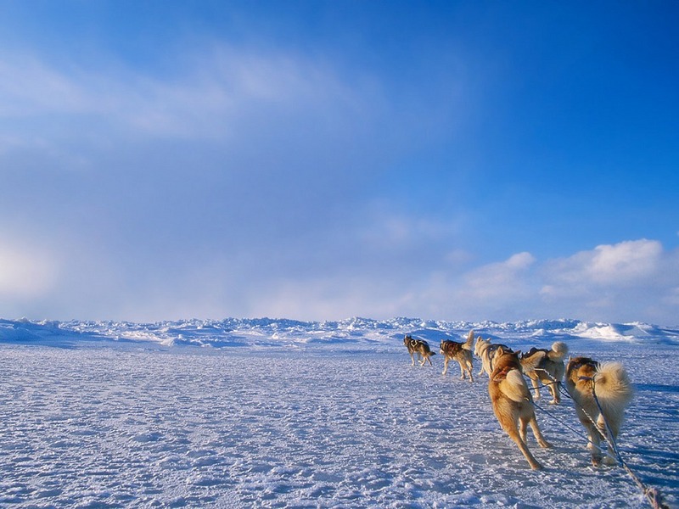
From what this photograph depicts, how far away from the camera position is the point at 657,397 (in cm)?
857

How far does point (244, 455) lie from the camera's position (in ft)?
14.8

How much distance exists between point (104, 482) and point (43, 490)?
46 centimetres

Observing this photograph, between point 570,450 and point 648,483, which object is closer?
point 648,483

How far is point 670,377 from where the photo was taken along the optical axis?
1227 centimetres

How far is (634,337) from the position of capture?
47.9 m

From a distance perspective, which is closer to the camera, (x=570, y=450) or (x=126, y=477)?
(x=126, y=477)

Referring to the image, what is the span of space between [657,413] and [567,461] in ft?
13.7

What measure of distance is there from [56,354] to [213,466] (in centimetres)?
2054

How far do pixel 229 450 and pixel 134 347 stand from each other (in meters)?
28.2

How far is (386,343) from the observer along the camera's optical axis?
3847 centimetres

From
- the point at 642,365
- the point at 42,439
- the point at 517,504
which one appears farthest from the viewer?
the point at 642,365

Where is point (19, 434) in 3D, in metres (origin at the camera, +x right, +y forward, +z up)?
(-4.13, 5.23, -2.33)

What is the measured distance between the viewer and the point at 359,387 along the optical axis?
1010 cm

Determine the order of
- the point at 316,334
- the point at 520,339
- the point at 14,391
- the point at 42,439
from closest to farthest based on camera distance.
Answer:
1. the point at 42,439
2. the point at 14,391
3. the point at 520,339
4. the point at 316,334

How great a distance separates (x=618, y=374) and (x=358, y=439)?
3073 mm

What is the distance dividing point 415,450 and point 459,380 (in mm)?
7257

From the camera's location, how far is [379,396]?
8680 millimetres

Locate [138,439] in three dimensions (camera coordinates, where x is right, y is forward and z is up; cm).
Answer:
(-254, 511, -233)

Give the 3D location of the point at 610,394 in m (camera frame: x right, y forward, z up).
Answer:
(2.65, 3.95, -1.36)

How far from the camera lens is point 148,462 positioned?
167 inches

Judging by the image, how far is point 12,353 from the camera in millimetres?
20172

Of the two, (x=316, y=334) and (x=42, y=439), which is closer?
(x=42, y=439)
